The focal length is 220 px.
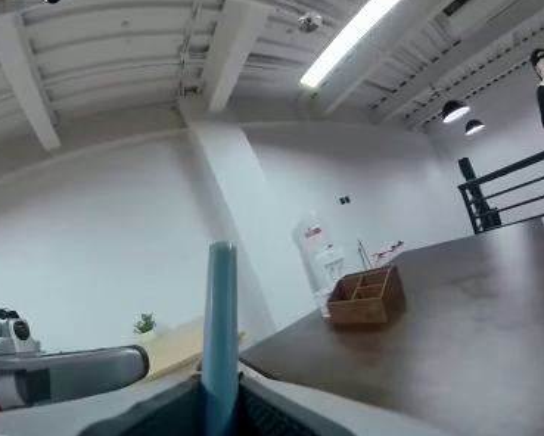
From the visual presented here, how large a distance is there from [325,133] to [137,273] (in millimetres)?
2953

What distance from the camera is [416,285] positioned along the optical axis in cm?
67.7

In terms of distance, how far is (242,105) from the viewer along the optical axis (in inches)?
100.13

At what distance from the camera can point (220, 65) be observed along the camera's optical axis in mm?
1687

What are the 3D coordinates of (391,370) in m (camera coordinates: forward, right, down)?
(0.325, 0.224, 0.249)

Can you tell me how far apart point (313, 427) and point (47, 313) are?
1.98 meters

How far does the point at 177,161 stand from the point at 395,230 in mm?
3080

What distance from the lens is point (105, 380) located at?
3.31 inches

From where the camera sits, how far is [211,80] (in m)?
1.86

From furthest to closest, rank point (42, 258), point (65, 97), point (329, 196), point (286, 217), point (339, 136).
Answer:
point (339, 136) → point (329, 196) → point (286, 217) → point (65, 97) → point (42, 258)

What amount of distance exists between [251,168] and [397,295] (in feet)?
5.70

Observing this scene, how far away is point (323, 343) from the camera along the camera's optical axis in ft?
1.70

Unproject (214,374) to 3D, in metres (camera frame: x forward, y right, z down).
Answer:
(0.079, -0.023, 0.067)

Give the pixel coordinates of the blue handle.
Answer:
[220,340]

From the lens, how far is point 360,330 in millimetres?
521

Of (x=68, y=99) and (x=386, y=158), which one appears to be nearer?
(x=68, y=99)

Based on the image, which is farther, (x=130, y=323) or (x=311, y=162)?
(x=311, y=162)

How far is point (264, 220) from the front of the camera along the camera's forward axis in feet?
6.47
